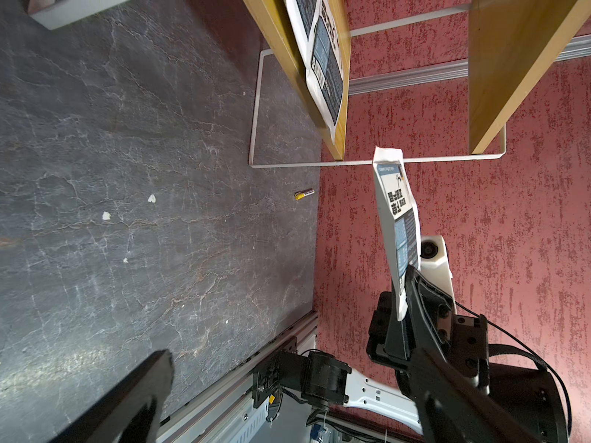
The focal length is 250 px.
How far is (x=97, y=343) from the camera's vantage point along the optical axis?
0.711 feet

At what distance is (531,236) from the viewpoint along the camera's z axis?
26.15 inches

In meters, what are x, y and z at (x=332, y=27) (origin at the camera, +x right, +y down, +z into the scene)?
(0.036, -0.180, 0.246)

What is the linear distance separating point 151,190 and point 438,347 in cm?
30.1

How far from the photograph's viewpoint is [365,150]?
84.4 cm

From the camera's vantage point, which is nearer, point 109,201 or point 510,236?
point 109,201

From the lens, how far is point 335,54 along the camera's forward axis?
25.7 centimetres

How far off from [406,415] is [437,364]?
50.8 centimetres

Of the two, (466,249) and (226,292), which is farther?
(466,249)

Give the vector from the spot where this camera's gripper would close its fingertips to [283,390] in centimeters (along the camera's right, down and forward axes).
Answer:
(-2.3, 28.0, 42.5)

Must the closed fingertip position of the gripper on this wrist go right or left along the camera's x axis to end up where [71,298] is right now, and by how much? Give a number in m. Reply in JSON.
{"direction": "left", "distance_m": 0.180}

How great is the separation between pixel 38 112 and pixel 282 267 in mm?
462

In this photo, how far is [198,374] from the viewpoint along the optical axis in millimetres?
333

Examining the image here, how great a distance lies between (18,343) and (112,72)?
0.700 ft

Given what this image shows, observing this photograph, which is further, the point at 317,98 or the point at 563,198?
the point at 563,198

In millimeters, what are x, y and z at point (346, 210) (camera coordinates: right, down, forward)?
(171, -33, 848)

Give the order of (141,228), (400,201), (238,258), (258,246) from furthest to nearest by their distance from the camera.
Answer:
(258,246)
(238,258)
(141,228)
(400,201)

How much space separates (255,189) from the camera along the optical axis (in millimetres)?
456

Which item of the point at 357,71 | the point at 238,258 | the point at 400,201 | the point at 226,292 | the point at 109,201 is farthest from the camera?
the point at 357,71

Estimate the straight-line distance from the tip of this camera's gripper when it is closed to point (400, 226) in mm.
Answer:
137

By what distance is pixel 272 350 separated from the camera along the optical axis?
51.9cm

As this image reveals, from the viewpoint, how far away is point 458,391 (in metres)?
0.072

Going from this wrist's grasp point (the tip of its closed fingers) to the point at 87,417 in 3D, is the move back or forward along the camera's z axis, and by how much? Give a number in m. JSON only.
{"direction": "back", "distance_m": 0.033}

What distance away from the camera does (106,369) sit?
22.5 centimetres

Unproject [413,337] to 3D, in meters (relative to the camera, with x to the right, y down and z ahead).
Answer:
(0.105, 0.096, 0.224)

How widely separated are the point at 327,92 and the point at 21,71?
23.3 centimetres

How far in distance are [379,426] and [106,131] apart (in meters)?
0.946
